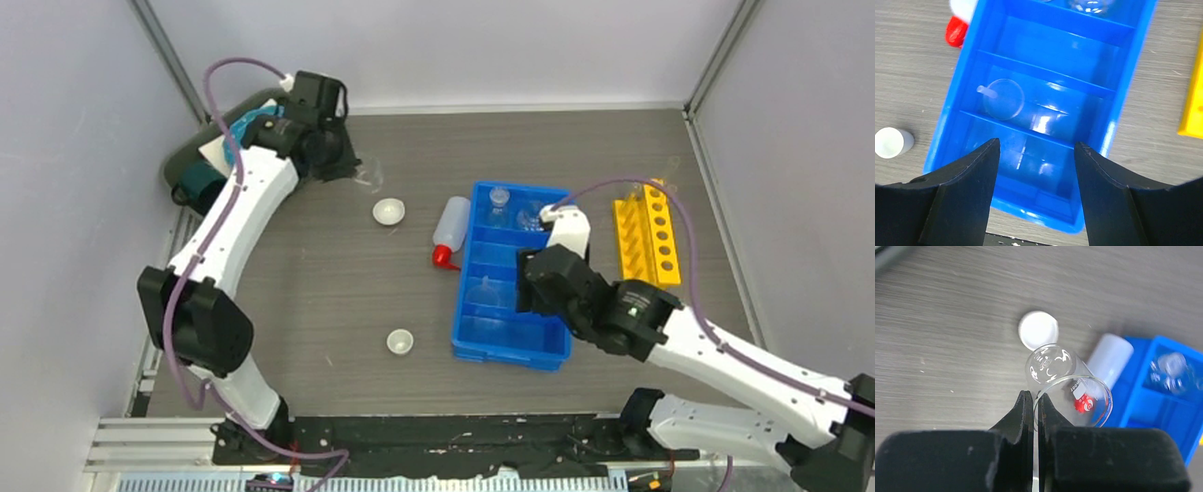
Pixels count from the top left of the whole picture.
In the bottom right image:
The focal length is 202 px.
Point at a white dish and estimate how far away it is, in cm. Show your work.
Position in the image: (1038, 329)
Opposite edges: (1019, 336), (1057, 321)
Size in the image = sqrt((1057 - 1019)^2 + (336 - 321)^2) = 41 px
Real size ≈ 6.9 cm
Distance = focal length * real size / size in the image = 202 * 6.9 / 41 = 34.0 cm
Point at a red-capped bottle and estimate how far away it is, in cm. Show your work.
Position in the image: (1108, 356)
Opposite edges: (1094, 350), (1123, 367)
Size in the image = sqrt((1123 - 1094)^2 + (367 - 350)^2) = 34 px
Real size ≈ 5.9 cm
Distance = focal length * real size / size in the image = 202 * 5.9 / 34 = 35.1 cm
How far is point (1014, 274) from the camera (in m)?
0.326
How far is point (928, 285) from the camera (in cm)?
29.9
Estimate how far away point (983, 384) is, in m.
0.352
